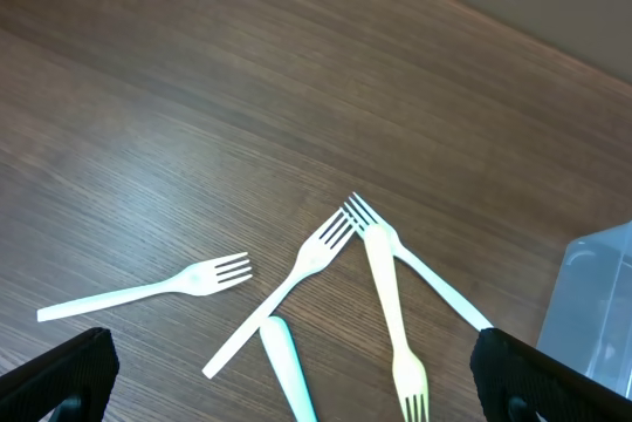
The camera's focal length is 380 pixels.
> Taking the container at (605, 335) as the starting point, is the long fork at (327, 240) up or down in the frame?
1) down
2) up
2
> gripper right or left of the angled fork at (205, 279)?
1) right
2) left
1
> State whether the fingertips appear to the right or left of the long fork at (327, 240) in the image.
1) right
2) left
2
